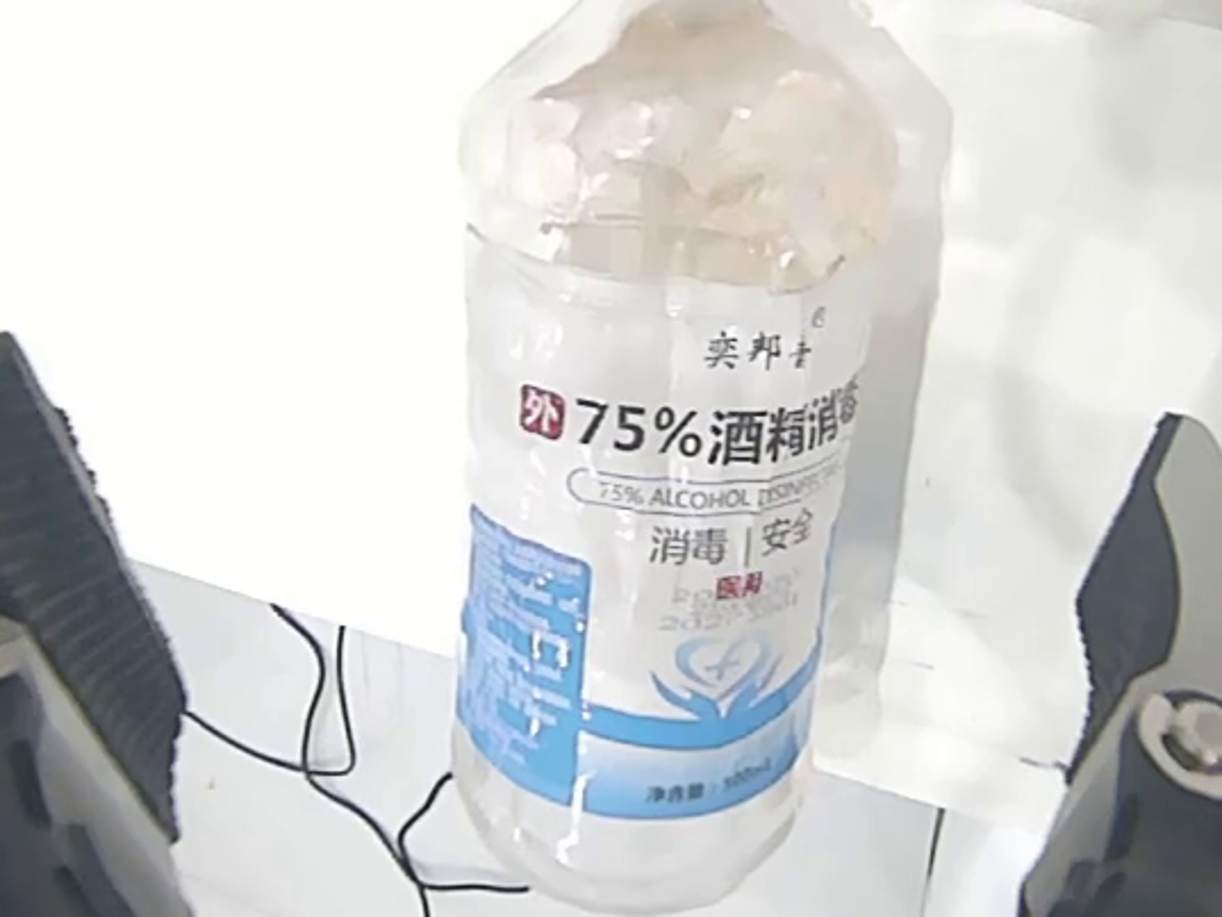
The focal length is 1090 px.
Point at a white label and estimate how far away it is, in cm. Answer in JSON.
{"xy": [663, 440], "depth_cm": 15.2}
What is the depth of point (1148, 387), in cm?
17.9
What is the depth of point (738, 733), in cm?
17.2
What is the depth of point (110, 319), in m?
0.283
